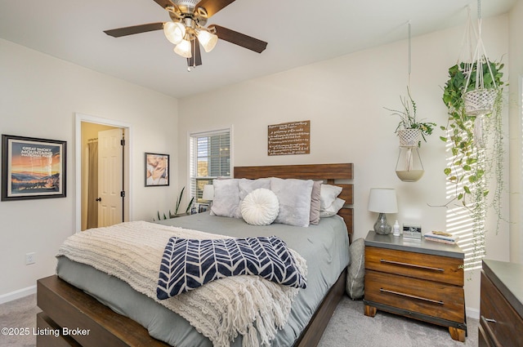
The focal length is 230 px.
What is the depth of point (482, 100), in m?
1.686
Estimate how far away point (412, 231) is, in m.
2.269
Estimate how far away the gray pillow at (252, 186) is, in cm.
272.3
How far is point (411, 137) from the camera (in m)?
2.260
